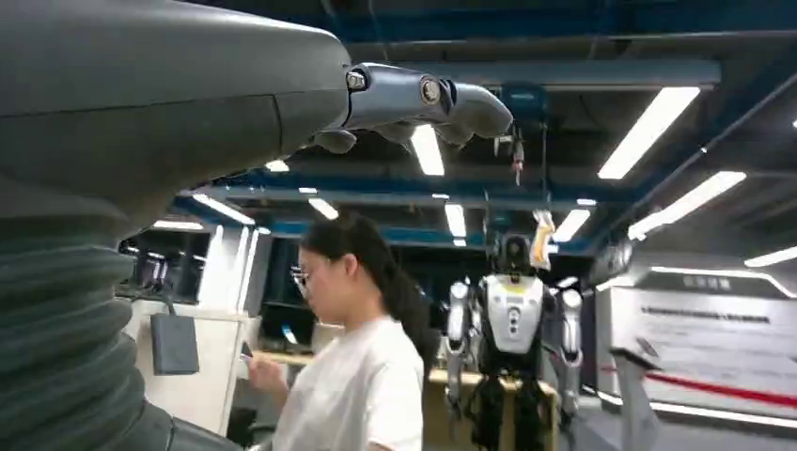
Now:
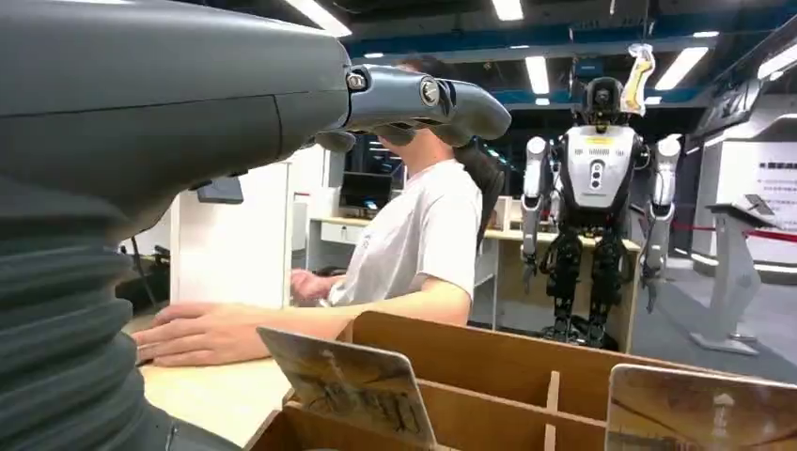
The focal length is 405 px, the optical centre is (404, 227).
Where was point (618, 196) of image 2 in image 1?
[533, 342]
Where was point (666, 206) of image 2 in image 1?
[575, 353]
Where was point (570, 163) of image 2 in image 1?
[490, 310]
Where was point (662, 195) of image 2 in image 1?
[570, 343]
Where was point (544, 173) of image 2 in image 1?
[465, 314]
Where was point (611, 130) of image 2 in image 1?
[523, 280]
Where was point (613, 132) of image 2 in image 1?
[525, 282]
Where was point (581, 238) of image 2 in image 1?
[502, 382]
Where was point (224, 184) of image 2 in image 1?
[180, 349]
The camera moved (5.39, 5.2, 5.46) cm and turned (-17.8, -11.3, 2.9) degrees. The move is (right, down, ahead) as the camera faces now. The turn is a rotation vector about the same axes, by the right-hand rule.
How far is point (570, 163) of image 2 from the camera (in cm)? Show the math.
Match in image 1: (490, 310)
Lens distortion: small
With the camera's turn undone = (490, 310) rotated by (17.8, 11.3, -2.9) degrees = (578, 177)
Parallax in y = 177 - 163 = 14 px
Pixels from centre = 177 - 227 = -50 px
Depth = (focal length * move down - pixels from centre * move ahead) / parallax = (405 * 5.2 - (-50) * 5.46) / 14 = (2106 - (-273)) / 14 = 2379 / 14 = 169.9 cm
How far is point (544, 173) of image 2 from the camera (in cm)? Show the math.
Match in image 1: (465, 314)
Lens distortion: small
With the camera's turn undone = (465, 314) rotated by (17.8, 11.3, -2.9) degrees = (550, 182)
Parallax in y = 182 - 173 = 9 px, too small to triangulate
Depth by eye ≈ 182.0 cm
